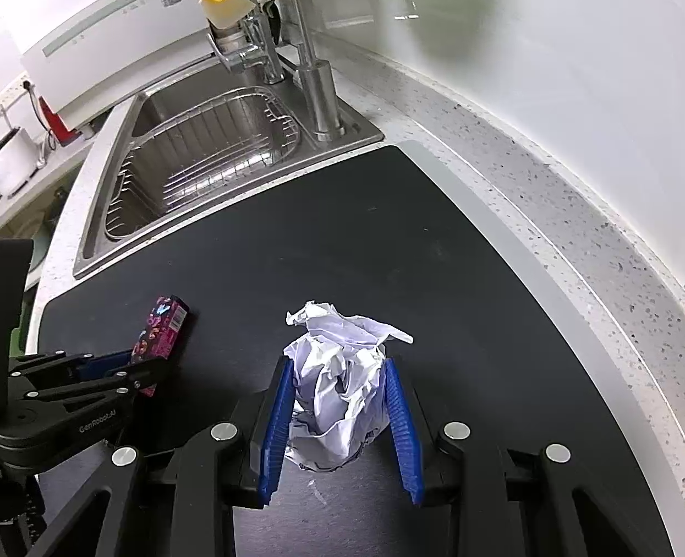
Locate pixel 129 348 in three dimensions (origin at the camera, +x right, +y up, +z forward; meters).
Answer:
(-0.180, -0.058, 0.240)

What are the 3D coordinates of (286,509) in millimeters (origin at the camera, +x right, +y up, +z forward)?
(-32, -132, 158)

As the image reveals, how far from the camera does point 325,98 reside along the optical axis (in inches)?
13.17

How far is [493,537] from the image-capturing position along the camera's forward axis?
1.69 inches

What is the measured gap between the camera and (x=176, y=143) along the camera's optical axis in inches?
22.04

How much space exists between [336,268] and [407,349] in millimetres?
83

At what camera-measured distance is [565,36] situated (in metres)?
0.14

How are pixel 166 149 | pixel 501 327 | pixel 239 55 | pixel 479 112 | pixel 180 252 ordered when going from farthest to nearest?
pixel 166 149
pixel 239 55
pixel 180 252
pixel 479 112
pixel 501 327

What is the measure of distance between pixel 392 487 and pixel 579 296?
0.18 meters

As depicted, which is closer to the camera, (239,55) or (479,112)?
(479,112)

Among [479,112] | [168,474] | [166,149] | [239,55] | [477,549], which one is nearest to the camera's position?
[477,549]

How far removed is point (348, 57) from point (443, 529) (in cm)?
57.0

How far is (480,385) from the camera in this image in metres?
0.18

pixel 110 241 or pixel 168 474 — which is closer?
pixel 168 474

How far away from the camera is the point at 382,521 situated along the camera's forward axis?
14.8 cm

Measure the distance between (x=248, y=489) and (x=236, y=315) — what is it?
0.19m

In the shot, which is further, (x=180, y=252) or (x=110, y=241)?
(x=110, y=241)

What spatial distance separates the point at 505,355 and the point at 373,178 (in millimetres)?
199

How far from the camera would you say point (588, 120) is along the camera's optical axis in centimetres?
15.8

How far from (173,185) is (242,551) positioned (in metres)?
0.62

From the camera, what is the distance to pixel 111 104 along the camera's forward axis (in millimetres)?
758

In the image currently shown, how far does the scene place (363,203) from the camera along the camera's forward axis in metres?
0.29

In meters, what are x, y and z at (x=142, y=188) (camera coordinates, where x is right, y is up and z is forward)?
(-0.348, 0.158, 0.499)
